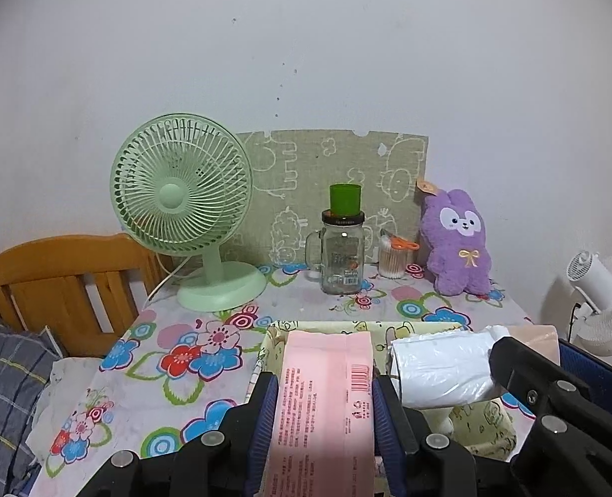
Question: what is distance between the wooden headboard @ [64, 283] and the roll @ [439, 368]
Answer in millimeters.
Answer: Best guess: 905 millimeters.

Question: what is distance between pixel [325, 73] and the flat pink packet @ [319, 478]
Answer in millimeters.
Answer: Best guess: 619 millimeters.

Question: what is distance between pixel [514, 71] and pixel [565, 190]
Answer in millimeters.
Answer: Best guess: 333 millimeters.

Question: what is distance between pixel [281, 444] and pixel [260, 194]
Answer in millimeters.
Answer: Best guess: 566 millimeters.

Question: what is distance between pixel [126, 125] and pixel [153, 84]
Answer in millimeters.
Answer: Best guess: 108 millimeters.

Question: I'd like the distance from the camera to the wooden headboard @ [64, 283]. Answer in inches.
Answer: Maybe 25.7 inches.

